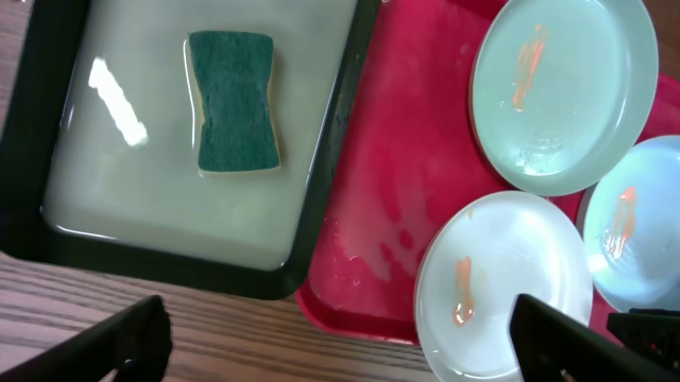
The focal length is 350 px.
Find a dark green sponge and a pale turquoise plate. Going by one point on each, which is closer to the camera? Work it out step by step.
Dark green sponge: at (232, 54), depth: about 21.9 cm
Pale turquoise plate: at (565, 79), depth: about 31.3 cm
Compare the depths: 21.9 < 31.3
Closer to the camera: dark green sponge
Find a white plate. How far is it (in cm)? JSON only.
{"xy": [511, 231], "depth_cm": 31.4}
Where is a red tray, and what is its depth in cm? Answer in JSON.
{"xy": [414, 169], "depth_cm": 29.2}
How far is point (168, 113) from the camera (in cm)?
24.1
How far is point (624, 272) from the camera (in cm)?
35.3
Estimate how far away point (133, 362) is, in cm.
8.2
